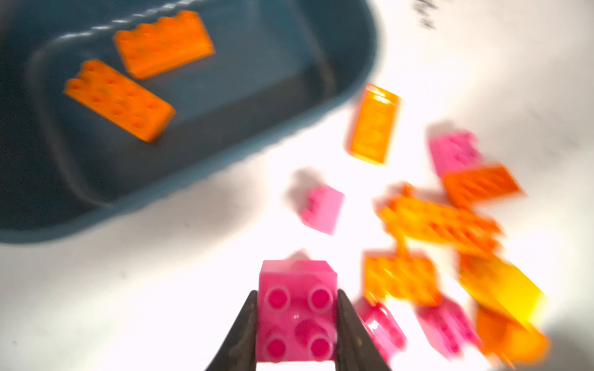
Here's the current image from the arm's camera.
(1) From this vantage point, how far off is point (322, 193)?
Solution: About 15.1 centimetres.
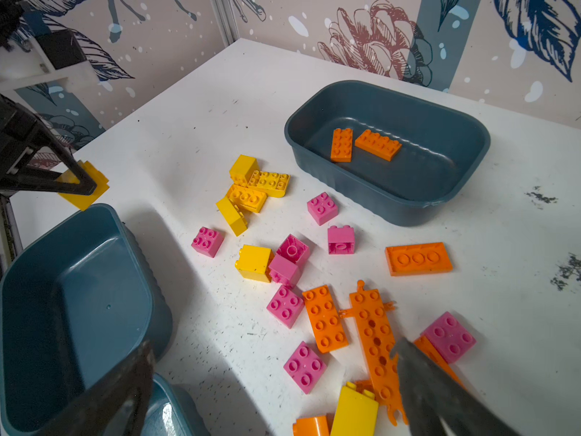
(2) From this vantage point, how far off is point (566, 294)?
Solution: About 26.7 centimetres.
